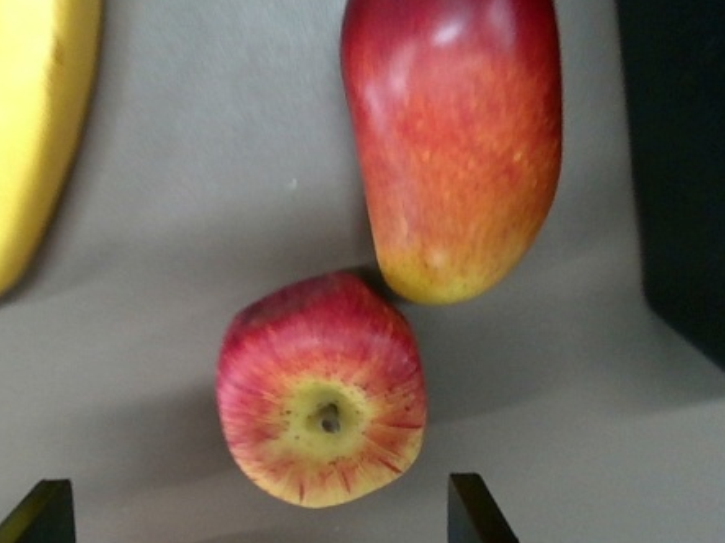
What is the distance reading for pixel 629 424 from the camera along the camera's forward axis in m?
0.259

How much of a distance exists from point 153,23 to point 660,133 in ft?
0.559

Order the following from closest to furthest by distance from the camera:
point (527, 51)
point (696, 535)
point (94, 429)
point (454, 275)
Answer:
point (527, 51) → point (454, 275) → point (94, 429) → point (696, 535)

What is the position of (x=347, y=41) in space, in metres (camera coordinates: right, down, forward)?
(-0.004, -0.066, 0.181)

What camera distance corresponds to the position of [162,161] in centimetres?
22.0

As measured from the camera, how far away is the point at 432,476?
10.21 inches

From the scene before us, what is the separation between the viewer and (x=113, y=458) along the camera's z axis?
0.247 m

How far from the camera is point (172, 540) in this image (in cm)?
25.8

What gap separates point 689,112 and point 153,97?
169 millimetres

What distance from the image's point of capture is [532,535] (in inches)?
10.59

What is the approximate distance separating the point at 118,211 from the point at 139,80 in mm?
47

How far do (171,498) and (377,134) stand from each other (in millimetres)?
170

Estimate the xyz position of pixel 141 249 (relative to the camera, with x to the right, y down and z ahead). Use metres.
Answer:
(-0.081, -0.008, 0.227)

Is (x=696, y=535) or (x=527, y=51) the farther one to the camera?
(x=696, y=535)

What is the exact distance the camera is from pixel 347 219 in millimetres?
230

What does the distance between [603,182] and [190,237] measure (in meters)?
0.150

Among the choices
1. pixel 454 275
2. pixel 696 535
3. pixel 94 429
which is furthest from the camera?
pixel 696 535

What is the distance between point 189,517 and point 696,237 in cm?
21.1

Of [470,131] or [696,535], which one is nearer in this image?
[470,131]

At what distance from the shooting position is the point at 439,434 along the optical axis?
255mm

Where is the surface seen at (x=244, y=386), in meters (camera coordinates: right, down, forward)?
(-0.034, 0.033, 0.182)

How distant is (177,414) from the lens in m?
0.244

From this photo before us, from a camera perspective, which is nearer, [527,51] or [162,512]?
[527,51]
